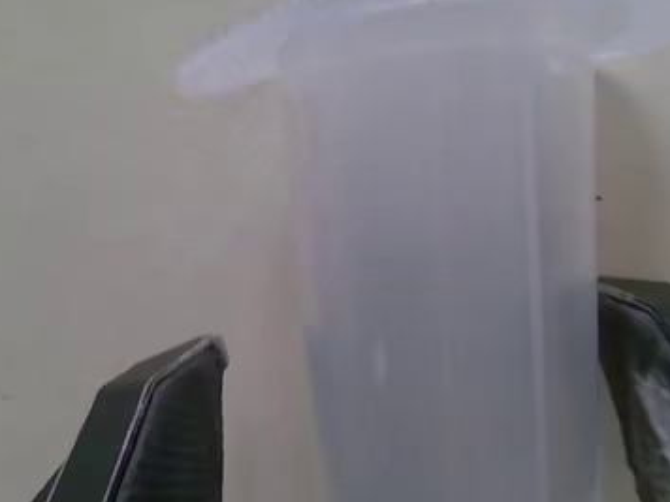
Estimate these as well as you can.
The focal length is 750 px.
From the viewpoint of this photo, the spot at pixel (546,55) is 8cm away.
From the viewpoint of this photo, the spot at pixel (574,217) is 9cm away.
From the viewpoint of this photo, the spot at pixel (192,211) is 12cm away.
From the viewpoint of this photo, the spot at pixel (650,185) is 10cm away.
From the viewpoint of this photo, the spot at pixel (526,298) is 8cm away.
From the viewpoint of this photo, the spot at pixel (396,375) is 8cm away.
